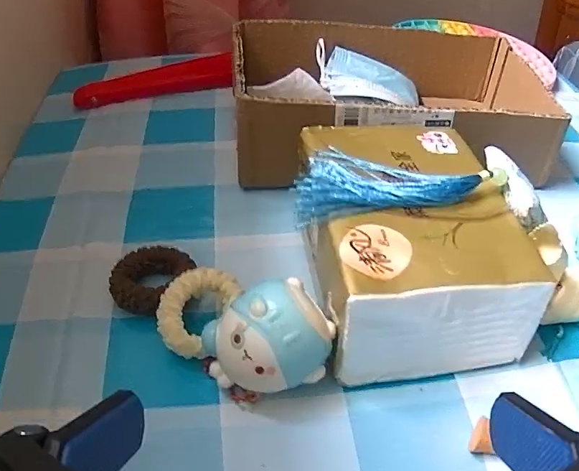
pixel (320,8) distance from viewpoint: 116.1 centimetres
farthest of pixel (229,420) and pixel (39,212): Pixel (39,212)
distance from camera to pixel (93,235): 31.5 centimetres
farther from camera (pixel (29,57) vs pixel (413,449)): Pixel (29,57)
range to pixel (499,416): 13.0 centimetres
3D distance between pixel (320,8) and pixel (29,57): 87.8 centimetres
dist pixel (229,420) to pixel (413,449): 8.1 centimetres
